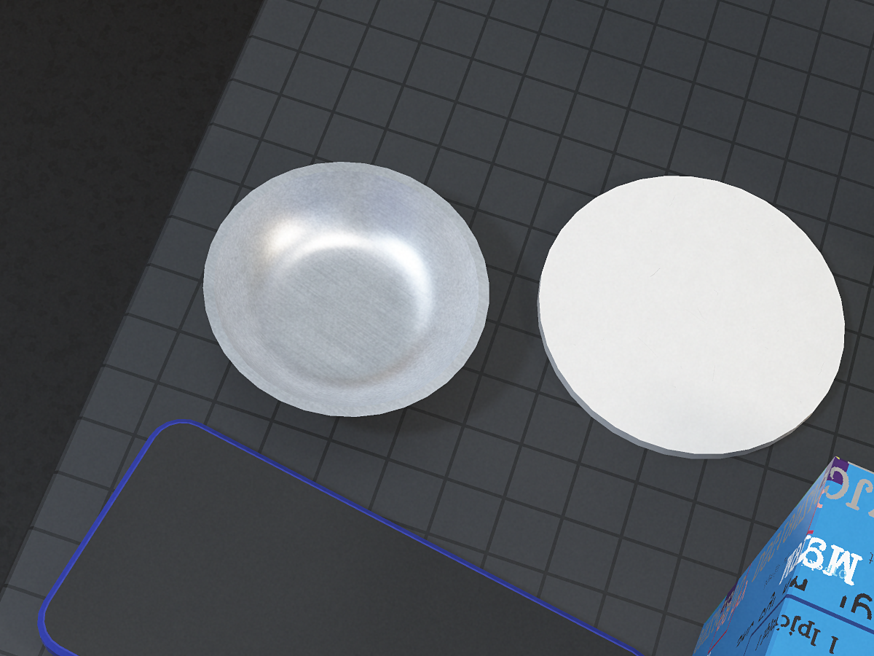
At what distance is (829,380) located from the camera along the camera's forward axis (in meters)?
0.540

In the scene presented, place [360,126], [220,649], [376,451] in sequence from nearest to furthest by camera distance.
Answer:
[220,649]
[376,451]
[360,126]

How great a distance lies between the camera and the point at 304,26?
22.86 inches

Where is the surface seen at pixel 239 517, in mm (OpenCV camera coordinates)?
(-53, 51, 499)

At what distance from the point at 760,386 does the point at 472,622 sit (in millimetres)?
114

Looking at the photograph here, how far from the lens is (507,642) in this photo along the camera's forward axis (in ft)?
1.610

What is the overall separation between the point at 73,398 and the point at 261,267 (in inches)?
25.86

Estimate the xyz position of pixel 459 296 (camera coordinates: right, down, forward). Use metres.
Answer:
(0.006, -0.009, 0.529)

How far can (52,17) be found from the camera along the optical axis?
1.286 meters

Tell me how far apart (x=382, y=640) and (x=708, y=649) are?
0.086 m

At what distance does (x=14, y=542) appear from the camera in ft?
3.667

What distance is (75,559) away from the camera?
1.605ft

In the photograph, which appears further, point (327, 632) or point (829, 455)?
point (829, 455)

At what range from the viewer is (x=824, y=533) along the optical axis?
0.387m

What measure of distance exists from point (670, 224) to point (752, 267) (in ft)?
0.092

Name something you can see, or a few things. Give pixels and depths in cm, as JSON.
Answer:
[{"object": "coaster", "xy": [690, 317], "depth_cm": 54.4}]

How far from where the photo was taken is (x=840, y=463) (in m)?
0.394
